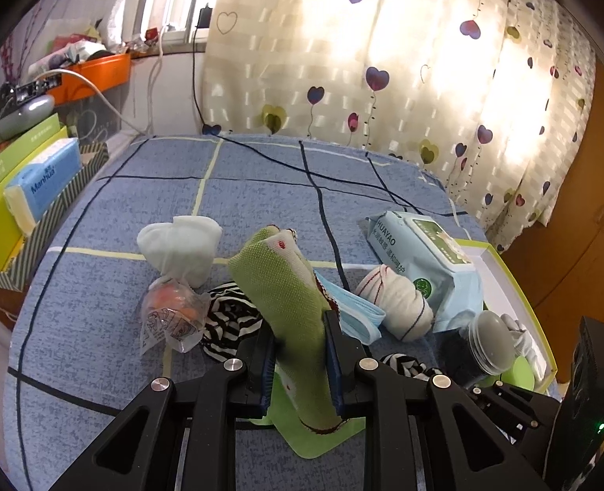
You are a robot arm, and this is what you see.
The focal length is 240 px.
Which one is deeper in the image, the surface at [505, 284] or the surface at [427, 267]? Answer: The farther one is the surface at [505, 284].
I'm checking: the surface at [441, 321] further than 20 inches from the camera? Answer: Nope
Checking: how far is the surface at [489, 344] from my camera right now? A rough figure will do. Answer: Around 6 inches.
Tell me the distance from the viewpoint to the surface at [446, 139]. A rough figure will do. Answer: It's 22 inches away.
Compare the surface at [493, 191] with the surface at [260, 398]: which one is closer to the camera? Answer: The nearer one is the surface at [260, 398].
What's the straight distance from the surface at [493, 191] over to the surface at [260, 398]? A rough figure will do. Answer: Estimated: 38 inches.
